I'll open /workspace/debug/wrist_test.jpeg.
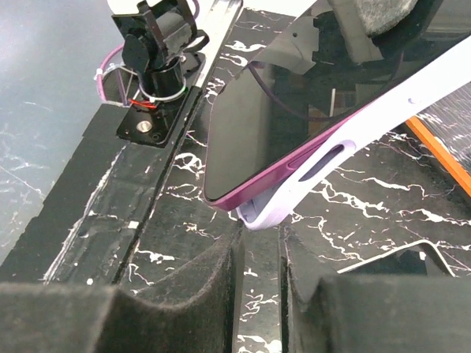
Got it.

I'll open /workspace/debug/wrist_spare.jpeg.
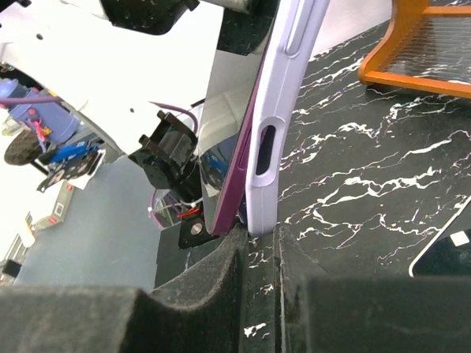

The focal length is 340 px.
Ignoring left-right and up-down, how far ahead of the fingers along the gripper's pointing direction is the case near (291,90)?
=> 0.3 in.
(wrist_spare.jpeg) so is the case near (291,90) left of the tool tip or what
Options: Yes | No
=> No
